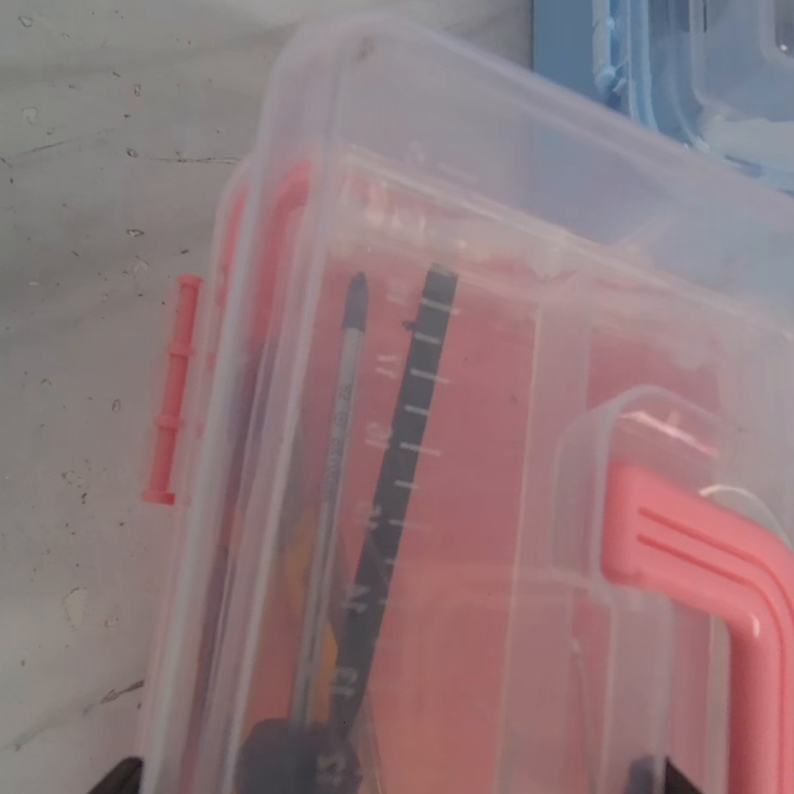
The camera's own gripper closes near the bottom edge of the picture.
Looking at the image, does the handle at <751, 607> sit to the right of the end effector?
Yes.
